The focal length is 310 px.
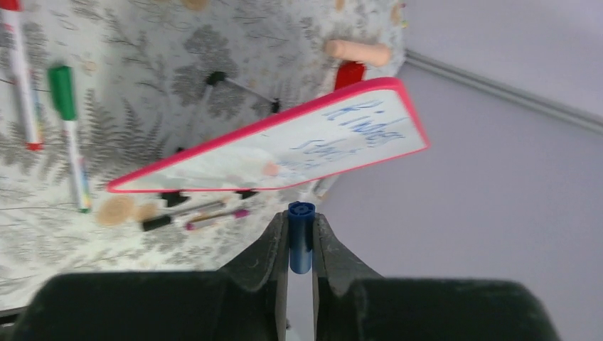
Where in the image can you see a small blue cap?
(300, 242)

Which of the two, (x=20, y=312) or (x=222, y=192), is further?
(x=222, y=192)

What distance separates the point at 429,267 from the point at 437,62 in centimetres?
58.5

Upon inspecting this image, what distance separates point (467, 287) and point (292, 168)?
14.03 inches

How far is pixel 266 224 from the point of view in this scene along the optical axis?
0.682 meters

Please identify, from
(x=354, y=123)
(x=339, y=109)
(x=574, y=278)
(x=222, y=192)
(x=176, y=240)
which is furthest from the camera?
(x=574, y=278)

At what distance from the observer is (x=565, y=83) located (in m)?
0.690

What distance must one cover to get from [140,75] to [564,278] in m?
0.946

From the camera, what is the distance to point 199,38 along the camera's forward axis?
314 mm

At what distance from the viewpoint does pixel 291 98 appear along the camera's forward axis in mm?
515

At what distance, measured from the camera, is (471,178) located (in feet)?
2.704

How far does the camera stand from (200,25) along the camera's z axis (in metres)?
0.308

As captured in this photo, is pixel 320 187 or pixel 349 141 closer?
pixel 349 141

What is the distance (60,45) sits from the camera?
0.223 m

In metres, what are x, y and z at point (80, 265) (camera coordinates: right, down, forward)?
(-0.243, 0.100, 0.331)

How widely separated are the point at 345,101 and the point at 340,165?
0.903 feet

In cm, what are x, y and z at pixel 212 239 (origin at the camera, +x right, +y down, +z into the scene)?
(-15.6, 11.2, 52.4)

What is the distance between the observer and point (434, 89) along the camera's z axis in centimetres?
89.9
